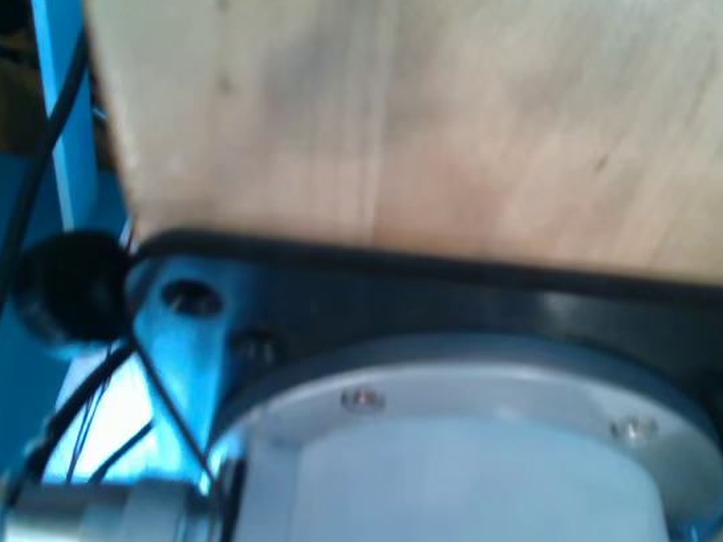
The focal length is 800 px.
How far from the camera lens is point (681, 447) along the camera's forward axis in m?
0.16

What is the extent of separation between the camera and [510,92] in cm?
11.3

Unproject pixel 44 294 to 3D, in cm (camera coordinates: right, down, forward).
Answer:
(-5.7, 0.4, 14.7)

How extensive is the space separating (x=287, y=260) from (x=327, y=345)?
0.02 meters

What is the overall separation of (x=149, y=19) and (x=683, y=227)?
0.288ft

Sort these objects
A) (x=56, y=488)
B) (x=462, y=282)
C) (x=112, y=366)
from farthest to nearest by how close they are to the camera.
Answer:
(x=112, y=366) → (x=56, y=488) → (x=462, y=282)

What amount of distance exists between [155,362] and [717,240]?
0.11m

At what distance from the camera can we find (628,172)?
0.406 ft

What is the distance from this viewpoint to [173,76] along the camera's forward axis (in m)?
0.12

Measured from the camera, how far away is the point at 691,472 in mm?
171

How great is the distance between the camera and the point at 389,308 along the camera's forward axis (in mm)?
145

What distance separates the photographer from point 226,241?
13.9 centimetres

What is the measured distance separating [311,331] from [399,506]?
0.04 meters

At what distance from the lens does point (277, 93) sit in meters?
0.12

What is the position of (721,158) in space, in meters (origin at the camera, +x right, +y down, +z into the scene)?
(0.053, -0.017, 0.121)

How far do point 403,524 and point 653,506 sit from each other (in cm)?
5.9

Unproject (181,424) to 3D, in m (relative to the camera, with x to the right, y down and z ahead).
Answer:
(-0.035, 0.030, 0.158)

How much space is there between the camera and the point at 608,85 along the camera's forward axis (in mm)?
112

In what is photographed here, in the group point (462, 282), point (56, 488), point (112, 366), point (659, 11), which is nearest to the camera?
point (659, 11)

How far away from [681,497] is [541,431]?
4.6cm

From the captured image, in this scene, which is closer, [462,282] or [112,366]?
[462,282]

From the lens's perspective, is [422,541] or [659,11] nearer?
[659,11]

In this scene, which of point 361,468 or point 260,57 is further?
point 361,468
